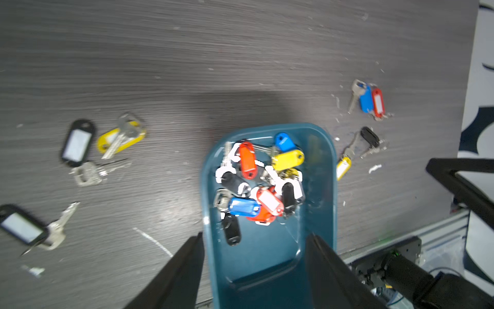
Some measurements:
(1) Should the hand be moved left or right to match up with the yellow-tagged key near <287, 160>?
Solution: My answer: right.
(2) Along the gripper's forward direction, how far do the fingertips have left to the blue tag near <246, 207> in m?
Solution: 0.116 m ahead.
(3) Along the approach direction, how far is the yellow-tagged key near <287, 160> past the fingertips in m?
Solution: That'd be 0.153 m.
(4) How far left or right of the fingertips is the blue tag near <246, 207> in m?
Solution: I'd say 0.005 m to the left.
